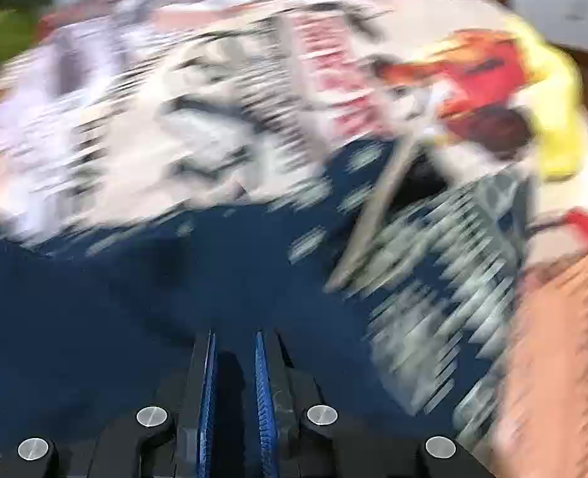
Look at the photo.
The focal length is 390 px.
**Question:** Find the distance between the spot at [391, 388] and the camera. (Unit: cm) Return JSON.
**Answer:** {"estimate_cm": 12.8}

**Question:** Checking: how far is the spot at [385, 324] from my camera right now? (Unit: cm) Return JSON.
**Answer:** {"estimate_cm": 14.8}

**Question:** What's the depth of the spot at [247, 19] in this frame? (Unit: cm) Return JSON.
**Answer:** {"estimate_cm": 36.9}

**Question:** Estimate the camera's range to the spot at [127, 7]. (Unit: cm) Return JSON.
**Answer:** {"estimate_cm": 50.3}

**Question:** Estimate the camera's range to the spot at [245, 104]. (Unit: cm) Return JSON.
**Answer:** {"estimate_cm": 26.7}

